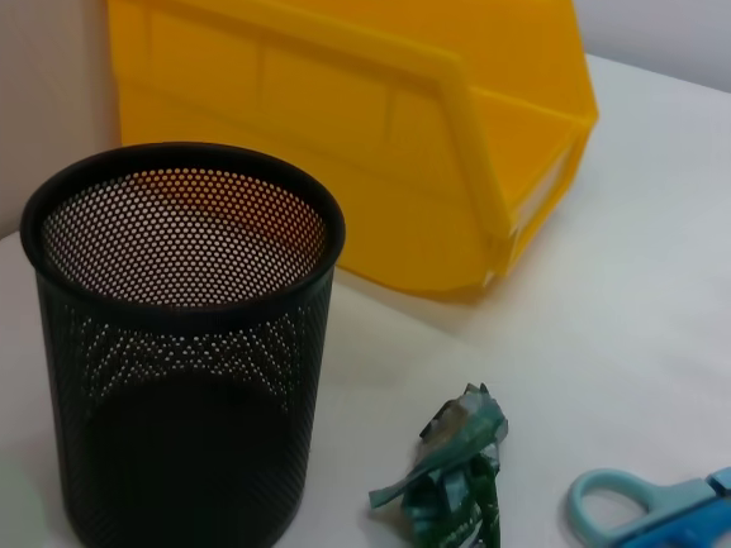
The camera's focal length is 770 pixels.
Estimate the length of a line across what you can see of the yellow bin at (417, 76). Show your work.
Actual span ~ 23.6 cm
Opposite edges: (112, 47), (579, 160)
Apparent span = sqrt((579 - 112)**2 + (160 - 47)**2) = 480 px
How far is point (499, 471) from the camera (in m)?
0.27
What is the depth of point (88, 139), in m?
0.39
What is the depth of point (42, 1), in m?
0.34
